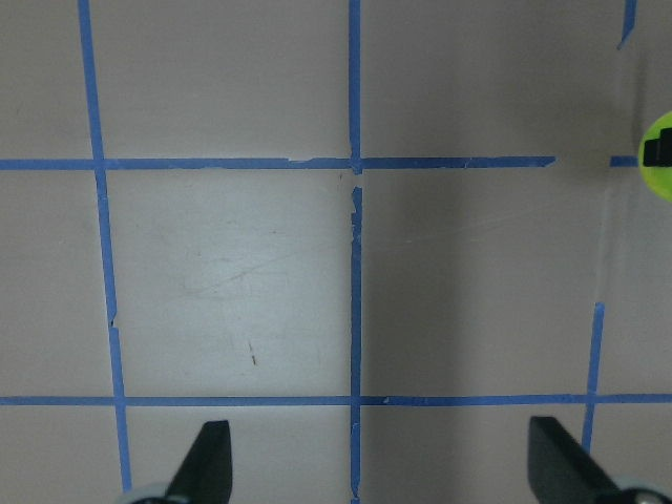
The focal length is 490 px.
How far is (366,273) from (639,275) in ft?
0.87

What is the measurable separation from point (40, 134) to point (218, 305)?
0.746 feet

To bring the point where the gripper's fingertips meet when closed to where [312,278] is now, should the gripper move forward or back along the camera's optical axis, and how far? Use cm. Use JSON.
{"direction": "forward", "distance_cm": 31.4}

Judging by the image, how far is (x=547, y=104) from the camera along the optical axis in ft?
1.45

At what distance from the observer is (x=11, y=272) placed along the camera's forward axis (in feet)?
1.55

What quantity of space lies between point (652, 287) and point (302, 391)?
1.180 ft

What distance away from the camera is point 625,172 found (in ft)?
1.49

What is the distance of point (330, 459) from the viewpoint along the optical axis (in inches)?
20.08

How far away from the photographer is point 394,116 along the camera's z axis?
0.45 m

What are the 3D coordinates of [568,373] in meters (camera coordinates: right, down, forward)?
(0.232, 0.120, 0.491)

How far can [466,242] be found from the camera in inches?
18.37

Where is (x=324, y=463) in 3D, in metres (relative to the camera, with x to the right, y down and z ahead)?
(-0.015, 0.220, 0.511)

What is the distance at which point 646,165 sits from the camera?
380mm

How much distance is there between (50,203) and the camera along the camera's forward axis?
0.46 m

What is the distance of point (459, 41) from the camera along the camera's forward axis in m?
0.43

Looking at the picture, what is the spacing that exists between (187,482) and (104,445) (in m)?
0.47

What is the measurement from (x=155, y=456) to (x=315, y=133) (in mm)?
370

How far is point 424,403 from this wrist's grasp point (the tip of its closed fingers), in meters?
0.36

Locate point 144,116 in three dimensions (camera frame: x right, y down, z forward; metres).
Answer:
(-0.178, -0.127, 0.446)

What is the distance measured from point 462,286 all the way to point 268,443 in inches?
10.13

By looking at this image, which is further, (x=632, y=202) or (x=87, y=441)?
(x=87, y=441)

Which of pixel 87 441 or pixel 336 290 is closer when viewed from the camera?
pixel 336 290

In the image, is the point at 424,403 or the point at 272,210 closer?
the point at 272,210

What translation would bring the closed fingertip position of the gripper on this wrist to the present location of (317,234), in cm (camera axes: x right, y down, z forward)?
(-3.3, -7.6, 30.5)

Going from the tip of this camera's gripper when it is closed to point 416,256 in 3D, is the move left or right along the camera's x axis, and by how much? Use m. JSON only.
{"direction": "right", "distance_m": 0.062}
